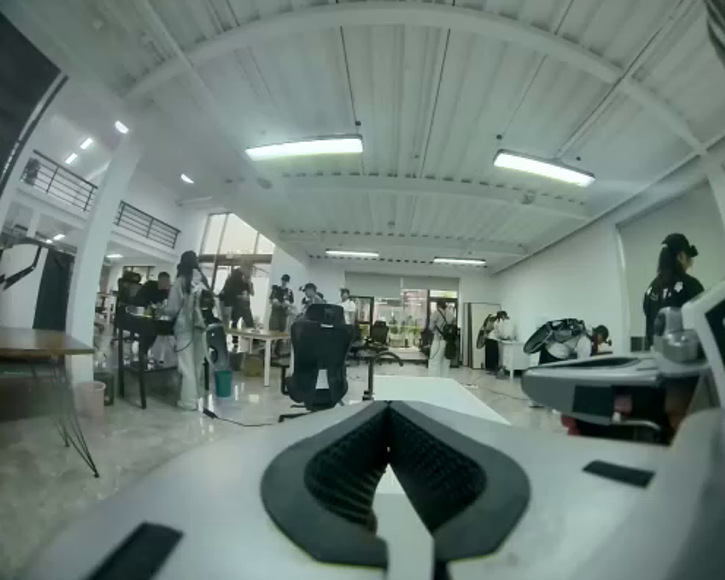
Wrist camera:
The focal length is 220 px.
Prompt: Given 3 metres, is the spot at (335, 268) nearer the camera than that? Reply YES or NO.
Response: NO.

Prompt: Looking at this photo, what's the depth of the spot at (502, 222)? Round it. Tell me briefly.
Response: The spot at (502, 222) sits about 3.3 metres away.

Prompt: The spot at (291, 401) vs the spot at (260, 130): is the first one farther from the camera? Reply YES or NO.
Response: YES.

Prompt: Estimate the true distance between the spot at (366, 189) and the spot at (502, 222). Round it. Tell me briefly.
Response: I get 2.5 metres.

